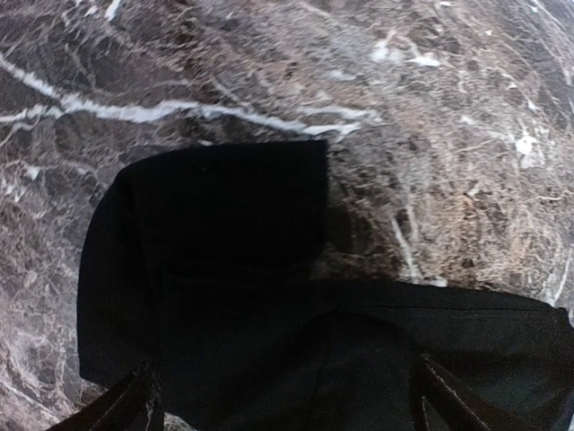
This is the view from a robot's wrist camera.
In the plane normal to the approach direction, the tool must move to align with the black cloth at x=224, y=233 by 26 millimetres left and 27 millimetres up.
Along where the gripper points, the separation between its tips and the black cloth at x=224, y=233 is 53 millimetres.
